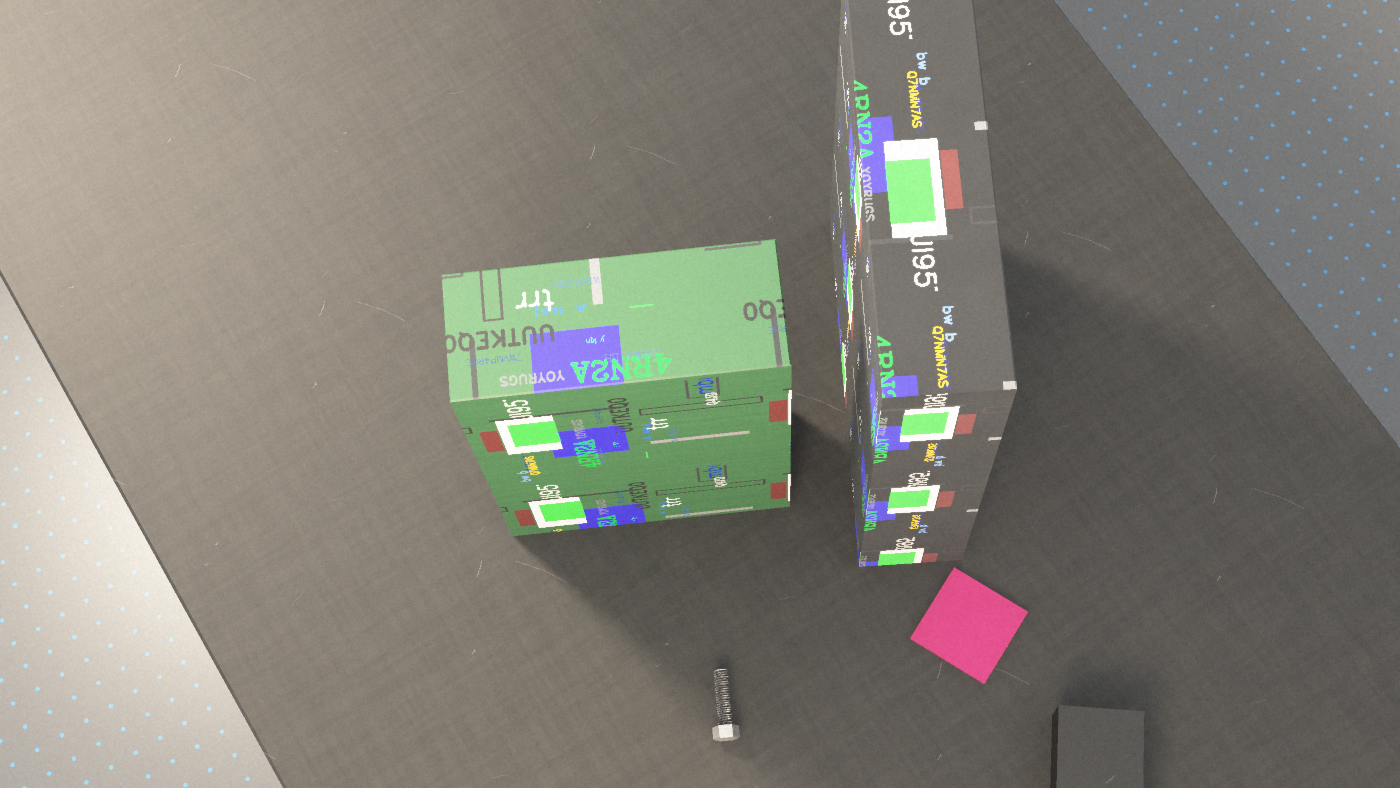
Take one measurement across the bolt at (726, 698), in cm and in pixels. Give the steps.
True span ≈ 3.8 cm
Edges: (726, 669), (726, 740)
Span in the image = 740 − 669 = 71 px
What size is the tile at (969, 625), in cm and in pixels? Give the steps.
True span ≈ 4.6 cm
Edges: (932, 603), (1005, 647)
Span in the image = √((1005 − 932)² + (647 − 603)²) = 85 px
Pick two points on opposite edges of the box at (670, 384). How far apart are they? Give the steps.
True span ≈ 15.5 cm
Edges: (453, 408), (791, 371)
Span in the image = √((791 − 453)² + (408 − 371)²) = 340 px
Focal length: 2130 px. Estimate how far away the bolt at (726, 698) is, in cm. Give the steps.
Depth = focal length × true span / span in the image = 2130 × 3.8 / 71 = 114.0 cm
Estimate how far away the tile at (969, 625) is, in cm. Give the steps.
Depth = focal length × true span / span in the image = 2130 × 4.6 / 85 = 115.3 cm
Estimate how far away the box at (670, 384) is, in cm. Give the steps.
Depth = focal length × true span / span in the image = 2130 × 15.5 / 340 = 97.1 cm
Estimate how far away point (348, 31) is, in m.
1.29
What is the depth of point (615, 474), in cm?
109.5
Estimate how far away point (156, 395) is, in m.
1.22
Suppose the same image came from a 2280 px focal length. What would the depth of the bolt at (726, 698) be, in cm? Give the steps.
Depth = focal length × true span / span in the image = 2280 × 3.8 / 71 = 122.0 cm
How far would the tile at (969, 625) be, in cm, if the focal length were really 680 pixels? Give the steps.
Depth = focal length × true span / span in the image = 680 × 4.6 / 85 = 36.8 cm
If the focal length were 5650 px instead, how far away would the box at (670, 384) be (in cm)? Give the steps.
Depth = focal length × true span / span in the image = 5650 × 15.5 / 340 = 257.6 cm
